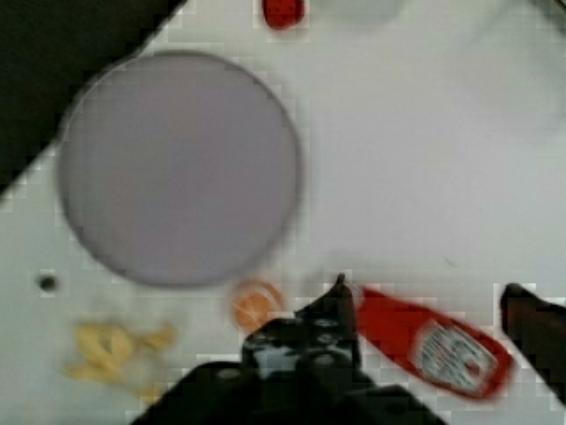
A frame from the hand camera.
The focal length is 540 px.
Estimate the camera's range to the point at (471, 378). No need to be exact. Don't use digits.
five hundred twenty-two millimetres
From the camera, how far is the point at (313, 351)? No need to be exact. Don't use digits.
one hundred thirteen millimetres
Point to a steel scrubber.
not in this picture
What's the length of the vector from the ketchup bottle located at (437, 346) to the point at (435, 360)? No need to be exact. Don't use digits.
fourteen millimetres
